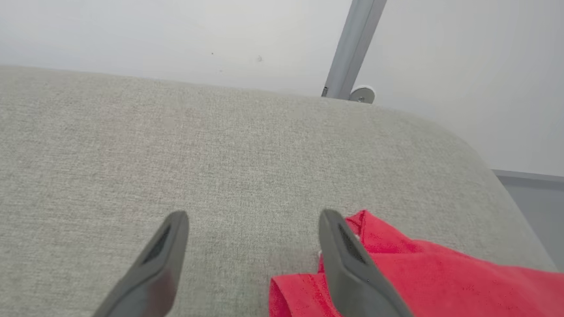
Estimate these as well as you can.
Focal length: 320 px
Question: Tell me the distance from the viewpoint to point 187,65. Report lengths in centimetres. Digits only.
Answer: 45.8

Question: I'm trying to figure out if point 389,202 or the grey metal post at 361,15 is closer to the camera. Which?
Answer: point 389,202

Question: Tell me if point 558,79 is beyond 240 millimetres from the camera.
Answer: yes

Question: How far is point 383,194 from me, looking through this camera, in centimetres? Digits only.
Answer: 24.5

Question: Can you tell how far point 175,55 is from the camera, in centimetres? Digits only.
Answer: 44.4

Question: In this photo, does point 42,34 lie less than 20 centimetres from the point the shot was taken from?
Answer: no

